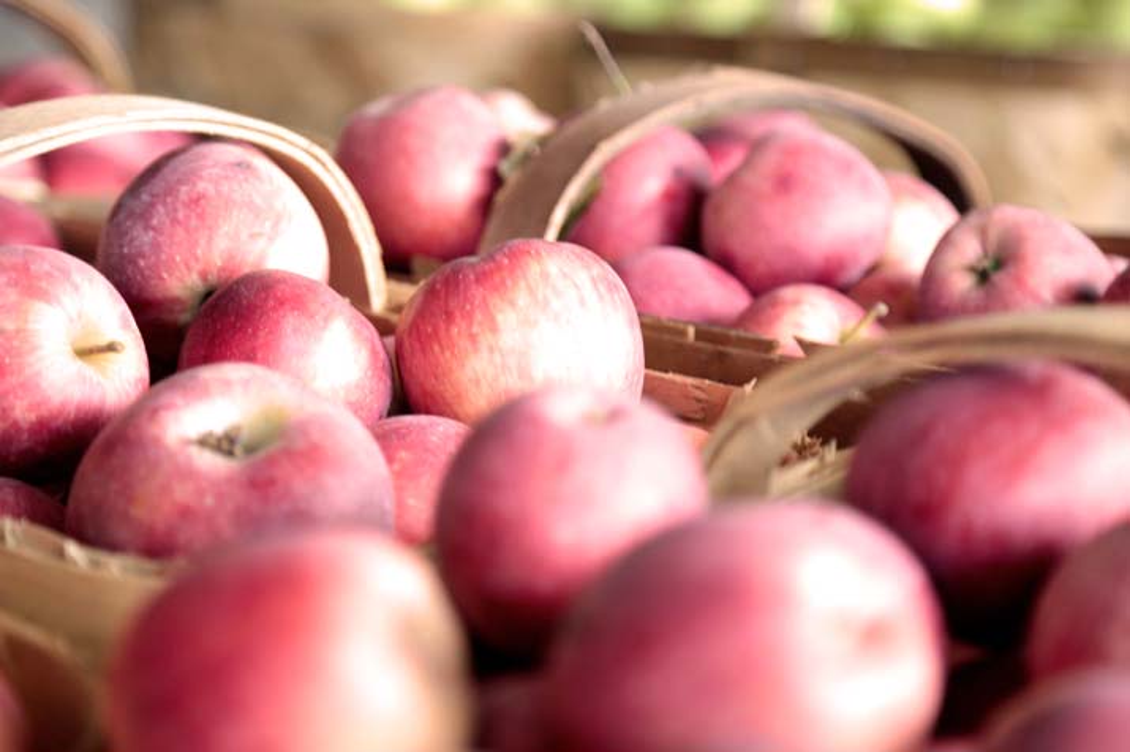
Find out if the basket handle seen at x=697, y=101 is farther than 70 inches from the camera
no
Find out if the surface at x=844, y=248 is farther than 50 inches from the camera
no
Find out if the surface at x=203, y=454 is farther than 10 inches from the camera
yes
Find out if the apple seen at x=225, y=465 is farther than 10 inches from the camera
yes
